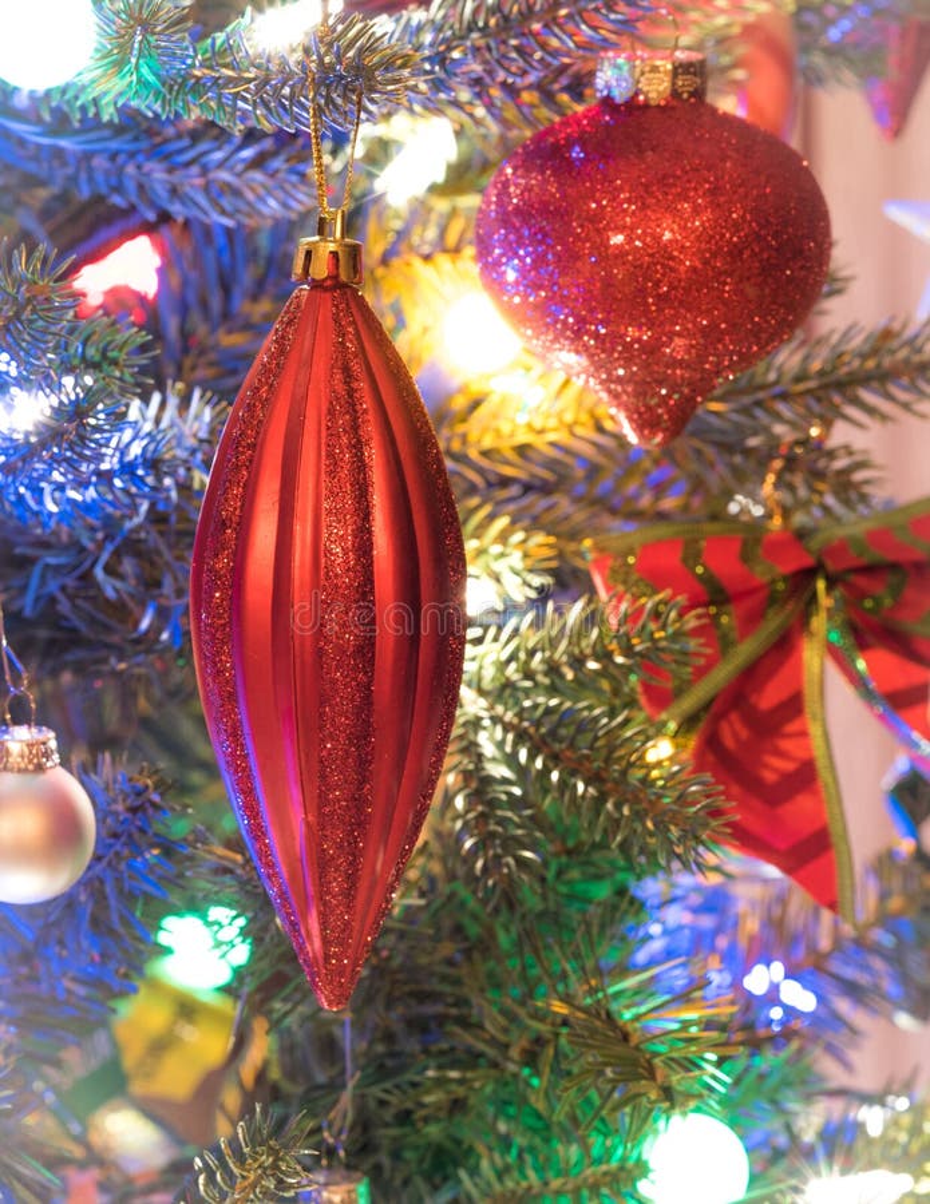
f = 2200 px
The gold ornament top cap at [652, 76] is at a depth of 47 centimeters.
